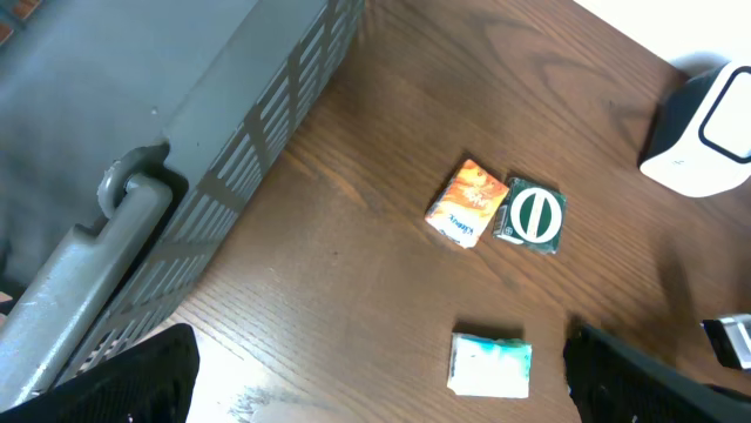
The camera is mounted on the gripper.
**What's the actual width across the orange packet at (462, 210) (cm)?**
5.2

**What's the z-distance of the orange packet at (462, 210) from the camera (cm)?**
36.9

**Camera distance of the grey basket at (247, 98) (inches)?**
7.0

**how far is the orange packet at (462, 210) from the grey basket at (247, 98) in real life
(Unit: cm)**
24.5

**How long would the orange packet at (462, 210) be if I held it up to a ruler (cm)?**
7.5

